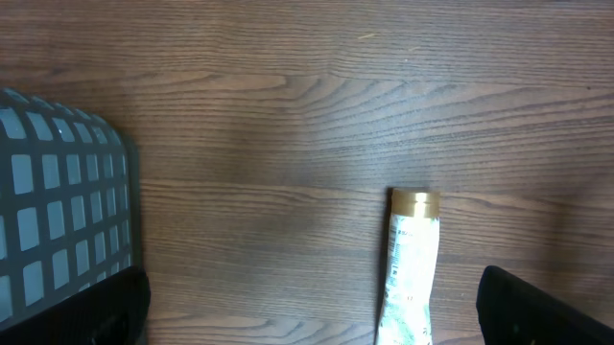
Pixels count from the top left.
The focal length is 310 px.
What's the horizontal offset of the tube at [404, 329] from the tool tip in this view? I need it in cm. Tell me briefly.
Roughly 10.2 centimeters to the right.
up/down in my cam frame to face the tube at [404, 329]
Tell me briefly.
Down in the wrist-cam view.
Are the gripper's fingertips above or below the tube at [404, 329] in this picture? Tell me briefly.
The gripper's fingertips appear above the tube at [404, 329] in the picture.
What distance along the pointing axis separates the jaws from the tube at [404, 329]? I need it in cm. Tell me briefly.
Around 15.1 centimeters forward.
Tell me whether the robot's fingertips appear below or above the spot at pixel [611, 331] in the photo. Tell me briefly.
In the photo, the robot's fingertips are above the spot at pixel [611, 331].
